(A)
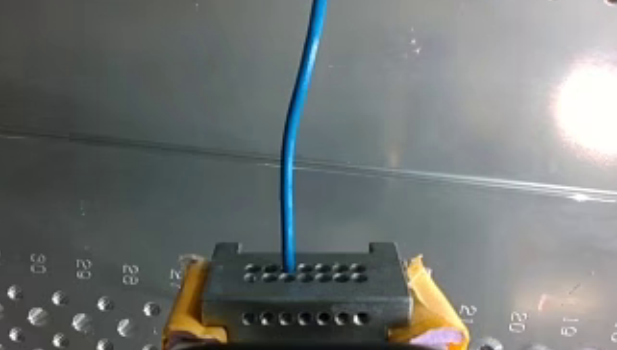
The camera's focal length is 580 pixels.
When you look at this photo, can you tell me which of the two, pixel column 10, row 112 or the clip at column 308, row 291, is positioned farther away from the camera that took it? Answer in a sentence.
Of pixel column 10, row 112 and the clip at column 308, row 291, the more distant from the viewpoint is pixel column 10, row 112.
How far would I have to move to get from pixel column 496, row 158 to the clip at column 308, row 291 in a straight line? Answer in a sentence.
The actual distance between pixel column 496, row 158 and the clip at column 308, row 291 is close to 12.9 cm.
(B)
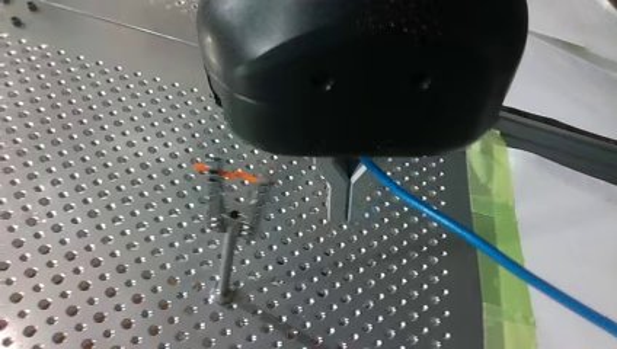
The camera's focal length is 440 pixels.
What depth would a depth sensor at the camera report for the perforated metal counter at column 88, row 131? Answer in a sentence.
In this image, the depth of the perforated metal counter at column 88, row 131 is roughly 41.5 cm.
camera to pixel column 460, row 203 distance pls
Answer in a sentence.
The depth of pixel column 460, row 203 is 46.5 cm.
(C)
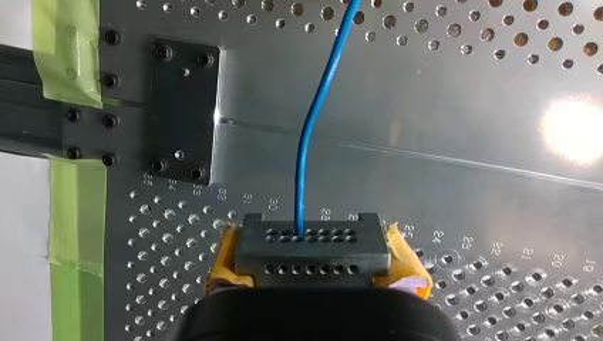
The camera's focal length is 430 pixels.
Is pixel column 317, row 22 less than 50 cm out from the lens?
yes
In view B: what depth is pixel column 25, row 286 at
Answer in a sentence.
Measured from the camera, pixel column 25, row 286 is 32.4 cm away.
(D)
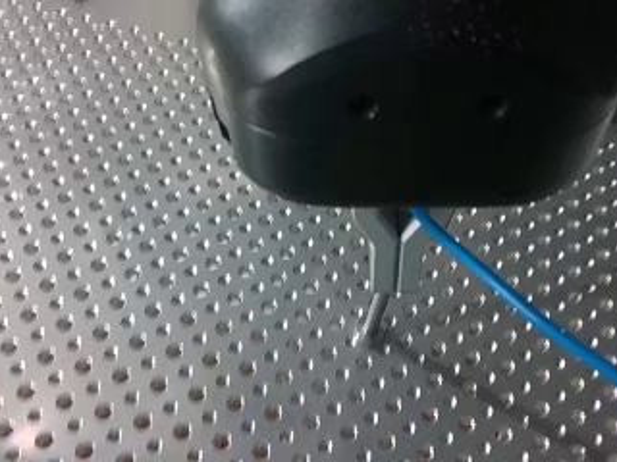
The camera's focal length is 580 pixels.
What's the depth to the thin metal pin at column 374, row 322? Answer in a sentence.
Measured from the camera, the thin metal pin at column 374, row 322 is 31.8 cm away.
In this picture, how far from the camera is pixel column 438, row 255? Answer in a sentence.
Relative to the camera, pixel column 438, row 255 sits at a depth of 36.8 cm.
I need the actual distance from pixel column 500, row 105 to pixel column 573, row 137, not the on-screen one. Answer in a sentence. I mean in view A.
The direct distance between pixel column 500, row 105 and pixel column 573, row 137 works out to 2.9 cm.
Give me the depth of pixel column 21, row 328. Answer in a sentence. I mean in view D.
The range from the camera to pixel column 21, row 328 is 32.0 cm.
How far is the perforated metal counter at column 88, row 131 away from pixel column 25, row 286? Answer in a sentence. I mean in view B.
Taking depth into account, the perforated metal counter at column 88, row 131 and pixel column 25, row 286 are 15.4 cm apart.
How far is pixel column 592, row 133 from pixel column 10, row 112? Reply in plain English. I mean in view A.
Straight-line distance, pixel column 592, row 133 to pixel column 10, row 112: 22.2 cm.
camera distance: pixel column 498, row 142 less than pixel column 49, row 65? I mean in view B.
no
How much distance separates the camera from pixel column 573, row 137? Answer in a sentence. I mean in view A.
The camera's distance to pixel column 573, row 137 comes out to 21.6 cm.
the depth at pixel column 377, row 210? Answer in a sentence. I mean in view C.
The distance between the lens and pixel column 377, row 210 is 30.4 cm.
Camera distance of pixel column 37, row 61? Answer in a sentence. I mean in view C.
Pixel column 37, row 61 has a depth from the camera of 31.7 cm.
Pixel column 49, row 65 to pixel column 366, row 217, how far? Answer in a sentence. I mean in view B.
Pixel column 49, row 65 and pixel column 366, row 217 are 35.5 cm apart.
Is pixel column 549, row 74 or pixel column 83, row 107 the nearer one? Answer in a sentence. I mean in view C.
Of pixel column 83, row 107 and pixel column 549, row 74, the one nearer the lens is pixel column 549, row 74.
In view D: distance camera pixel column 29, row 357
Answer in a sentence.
The picture puts pixel column 29, row 357 at a depth of 31.1 cm.
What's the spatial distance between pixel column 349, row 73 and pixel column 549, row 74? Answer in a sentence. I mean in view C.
Measured point to point, pixel column 349, row 73 and pixel column 549, row 74 are 12.2 cm apart.
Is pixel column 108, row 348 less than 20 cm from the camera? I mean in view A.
no
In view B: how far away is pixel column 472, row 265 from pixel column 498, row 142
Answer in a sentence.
The distance separating pixel column 498, row 142 and pixel column 472, row 265 is roughly 17.6 cm.
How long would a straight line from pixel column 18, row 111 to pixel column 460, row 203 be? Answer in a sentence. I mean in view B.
In the real scene, pixel column 18, row 111 and pixel column 460, row 203 are separated by 43.9 cm, point to point.
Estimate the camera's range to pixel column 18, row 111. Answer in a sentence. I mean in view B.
The camera sees pixel column 18, row 111 at a depth of 40.8 cm.
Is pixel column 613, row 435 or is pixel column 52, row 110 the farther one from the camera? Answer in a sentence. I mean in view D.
From the camera's viewpoint, the farther of pixel column 613, row 435 and pixel column 52, row 110 is pixel column 52, row 110.
